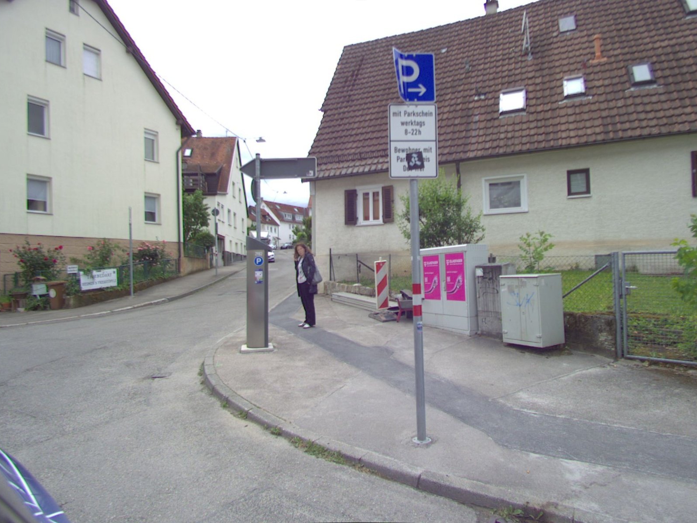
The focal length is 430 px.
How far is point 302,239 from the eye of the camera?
3091 inches

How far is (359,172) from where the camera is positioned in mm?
13891

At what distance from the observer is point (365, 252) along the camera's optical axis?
553 inches

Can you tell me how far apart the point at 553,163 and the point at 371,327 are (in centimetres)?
714

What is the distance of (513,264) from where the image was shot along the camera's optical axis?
692 cm

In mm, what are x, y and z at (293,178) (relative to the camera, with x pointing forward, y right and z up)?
(7639, -944, 1412)

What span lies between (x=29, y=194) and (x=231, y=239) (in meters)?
23.8

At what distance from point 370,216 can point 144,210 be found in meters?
12.8

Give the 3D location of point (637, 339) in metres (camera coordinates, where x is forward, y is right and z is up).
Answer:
(6.40, 4.37, -1.14)

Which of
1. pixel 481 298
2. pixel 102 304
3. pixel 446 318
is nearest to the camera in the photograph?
pixel 481 298

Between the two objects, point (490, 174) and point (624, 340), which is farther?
point (490, 174)

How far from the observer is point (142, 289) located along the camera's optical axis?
1773 centimetres

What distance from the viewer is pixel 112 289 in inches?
623

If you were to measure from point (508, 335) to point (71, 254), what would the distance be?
723 inches

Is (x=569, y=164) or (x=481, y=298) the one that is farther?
(x=569, y=164)

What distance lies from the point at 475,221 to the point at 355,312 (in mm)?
3604

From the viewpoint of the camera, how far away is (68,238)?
18463 mm

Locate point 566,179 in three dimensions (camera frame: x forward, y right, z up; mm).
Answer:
(11666, 5966, 2165)

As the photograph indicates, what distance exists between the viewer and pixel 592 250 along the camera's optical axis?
11.2 metres

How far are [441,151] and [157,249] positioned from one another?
20838 millimetres

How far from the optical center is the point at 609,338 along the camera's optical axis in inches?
232

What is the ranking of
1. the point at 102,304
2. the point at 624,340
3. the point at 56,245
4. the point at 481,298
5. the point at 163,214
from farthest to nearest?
the point at 163,214
the point at 56,245
the point at 102,304
the point at 481,298
the point at 624,340
